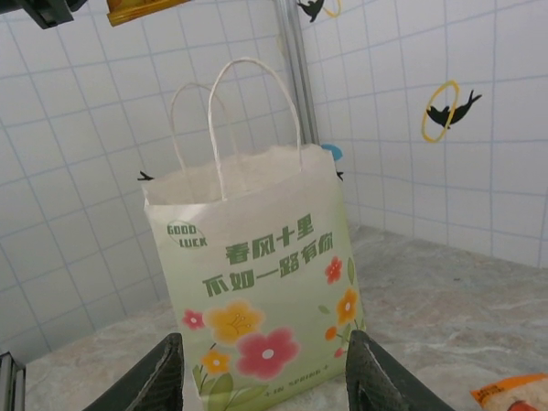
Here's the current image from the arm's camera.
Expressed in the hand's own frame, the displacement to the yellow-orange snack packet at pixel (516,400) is 23.1 cm to the right, 21.6 cm down and 15.1 cm forward.
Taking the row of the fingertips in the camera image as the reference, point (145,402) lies below it.
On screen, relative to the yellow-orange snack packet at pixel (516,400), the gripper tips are higher.
